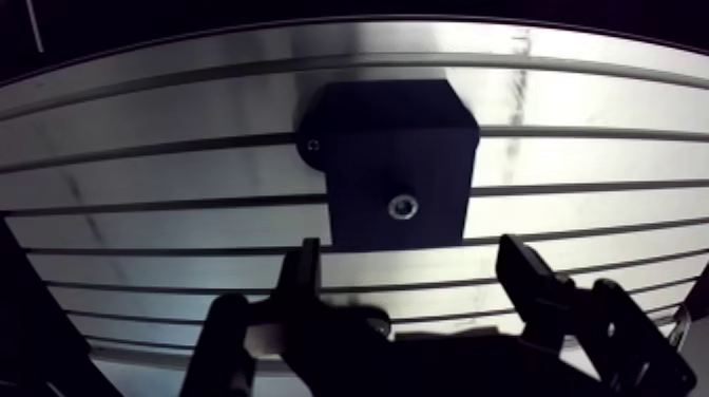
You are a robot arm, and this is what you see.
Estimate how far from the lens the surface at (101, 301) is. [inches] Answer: 14.9
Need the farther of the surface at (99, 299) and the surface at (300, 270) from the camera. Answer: surface at (99, 299)
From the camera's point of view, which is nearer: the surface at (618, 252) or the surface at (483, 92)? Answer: surface at (483, 92)
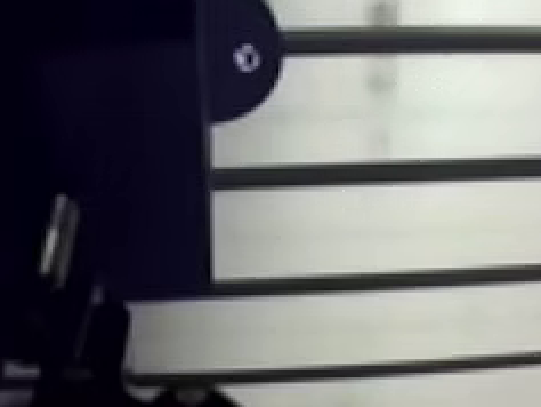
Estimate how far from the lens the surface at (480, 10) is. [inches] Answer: 10.2
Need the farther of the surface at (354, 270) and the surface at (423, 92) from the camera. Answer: surface at (354, 270)
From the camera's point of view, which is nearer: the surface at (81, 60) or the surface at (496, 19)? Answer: surface at (81, 60)
